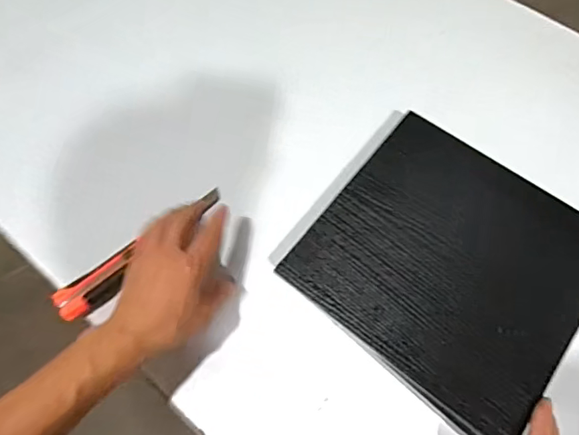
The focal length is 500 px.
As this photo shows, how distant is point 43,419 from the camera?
16.10 inches

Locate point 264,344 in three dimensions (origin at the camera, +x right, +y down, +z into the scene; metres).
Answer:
(-0.026, 0.138, 0.559)

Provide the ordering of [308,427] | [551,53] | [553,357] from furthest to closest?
[551,53] → [308,427] → [553,357]

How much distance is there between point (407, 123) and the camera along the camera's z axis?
0.576 meters

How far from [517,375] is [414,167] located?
233 mm

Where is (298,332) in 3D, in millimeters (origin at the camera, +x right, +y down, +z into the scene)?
(12, 125, 558)

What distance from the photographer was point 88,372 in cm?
43.2

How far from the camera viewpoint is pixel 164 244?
512 mm

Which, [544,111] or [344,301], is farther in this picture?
[544,111]

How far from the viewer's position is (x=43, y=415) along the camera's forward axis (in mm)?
411

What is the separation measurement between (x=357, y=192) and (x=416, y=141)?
0.307 feet

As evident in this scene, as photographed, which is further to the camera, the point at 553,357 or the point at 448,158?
the point at 448,158

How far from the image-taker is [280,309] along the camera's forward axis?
570 millimetres

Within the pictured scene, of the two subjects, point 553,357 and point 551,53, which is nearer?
point 553,357

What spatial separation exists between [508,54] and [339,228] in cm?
39.8

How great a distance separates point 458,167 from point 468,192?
32 millimetres

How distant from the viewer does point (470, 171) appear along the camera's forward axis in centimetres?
53.0

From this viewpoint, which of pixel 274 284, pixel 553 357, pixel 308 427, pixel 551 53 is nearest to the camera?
pixel 553 357

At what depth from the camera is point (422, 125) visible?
57.0 cm

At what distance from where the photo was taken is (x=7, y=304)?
169.0 cm

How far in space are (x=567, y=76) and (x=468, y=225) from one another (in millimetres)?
315

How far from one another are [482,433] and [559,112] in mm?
441

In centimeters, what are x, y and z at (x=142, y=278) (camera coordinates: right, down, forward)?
(-13.8, 5.7, 49.1)
